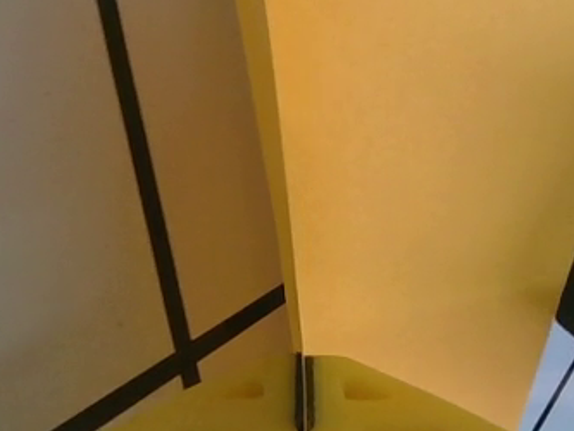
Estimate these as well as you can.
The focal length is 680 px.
If you measured straight from the spot at <421, 285> to the spot at <519, 38> with a ruler, what would you get? I need it in cm.

4.2

Camera distance of the spot at <421, 285>? I need it in cm.

11.3

How far into the scene is the spot at <374, 87>, counting from the camera? I need it in cm.

9.6

I'm trying to tell which is farther from the camera, the spot at <207, 328> or the spot at <300, 142>.

spot at <207, 328>

Estimate the camera's range to the spot at <335, 143>. I need it in cm.

9.8

Please tell me the depth of the spot at <519, 38> as seen from the camera. I need it in cm.

9.9

Compute the depth of the spot at <362, 335> in camera coordinates. I need it in cm.

11.3

